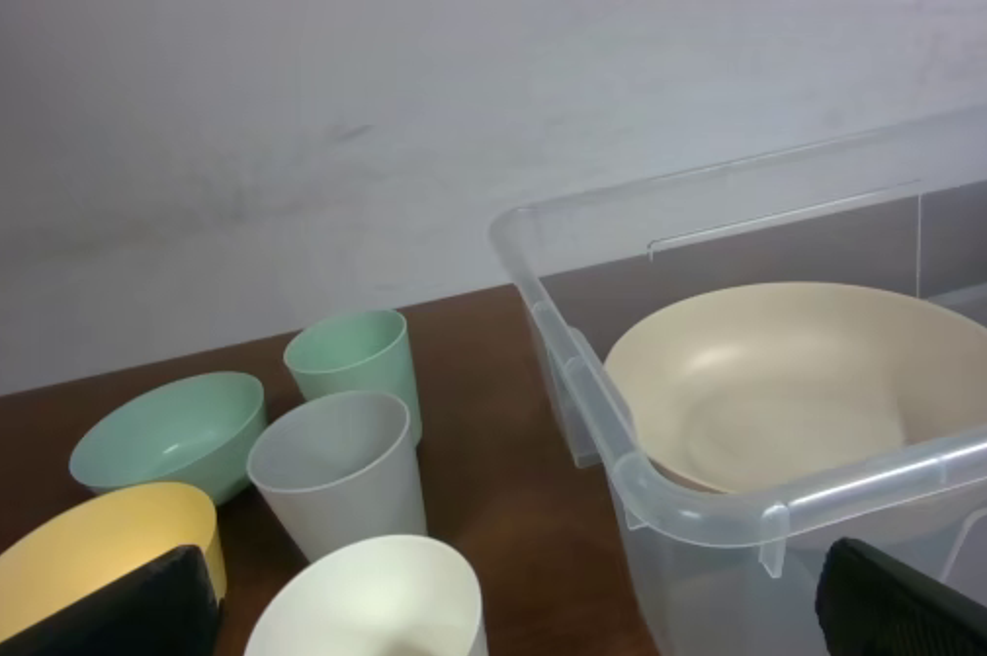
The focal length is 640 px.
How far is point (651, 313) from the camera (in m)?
0.425
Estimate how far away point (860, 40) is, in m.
0.587
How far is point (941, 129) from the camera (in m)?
0.404
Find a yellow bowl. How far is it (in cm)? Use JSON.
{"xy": [133, 524], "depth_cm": 34.0}
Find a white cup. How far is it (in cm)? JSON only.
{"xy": [333, 459], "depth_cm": 33.3}
